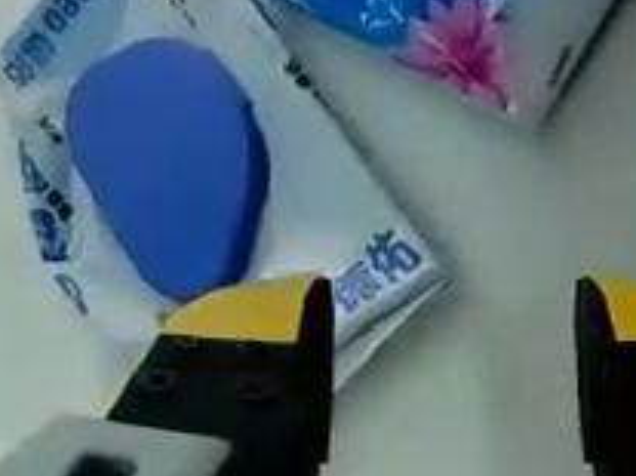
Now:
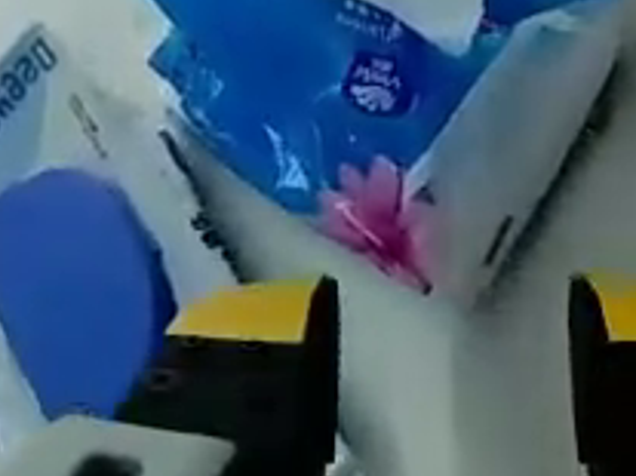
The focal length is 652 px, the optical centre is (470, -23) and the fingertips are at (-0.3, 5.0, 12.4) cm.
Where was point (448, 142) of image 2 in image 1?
out of view
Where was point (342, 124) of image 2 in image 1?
out of view
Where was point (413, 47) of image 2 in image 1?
out of view
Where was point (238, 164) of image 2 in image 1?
[326, 14]
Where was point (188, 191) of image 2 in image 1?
[279, 44]
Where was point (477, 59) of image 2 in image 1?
out of view
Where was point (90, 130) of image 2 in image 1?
[177, 2]
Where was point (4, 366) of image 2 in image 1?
[91, 234]
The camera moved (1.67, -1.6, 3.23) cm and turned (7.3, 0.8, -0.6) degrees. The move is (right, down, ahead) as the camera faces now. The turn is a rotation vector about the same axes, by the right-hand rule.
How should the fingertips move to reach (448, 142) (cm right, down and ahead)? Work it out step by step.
Same point in image 1: out of view, so can't triangulate
Depth by eye ≈ 13.4 cm
Right of the camera = (x - centre x) * depth / focal length = (448 - 470) * 13.4 / 652 = -0.5 cm
Down from the camera = (y - centre y) * depth / focal length = (142 - (-23)) * 13.4 / 652 = 3.4 cm
Offset = (right, down, depth) - fingertips = (-0.5, 3.4, 13.4) - (-0.3, 5.0, 12.4) = (-0.2, -1.6, 1.0) cm
Between the fingers? maybe
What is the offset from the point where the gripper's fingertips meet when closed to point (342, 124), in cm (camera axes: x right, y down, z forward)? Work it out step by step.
Same point in image 1: out of view, so can't triangulate
Depth by eye ≈ 14.9 cm
Right of the camera ≈ -3.0 cm
Down from the camera ≈ 3.5 cm
Offset = (right, down, depth) - fingertips = (-3.0, 3.5, 14.9) - (-0.3, 5.0, 12.4) = (-2.7, -1.5, 2.5) cm
Between the fingers? no
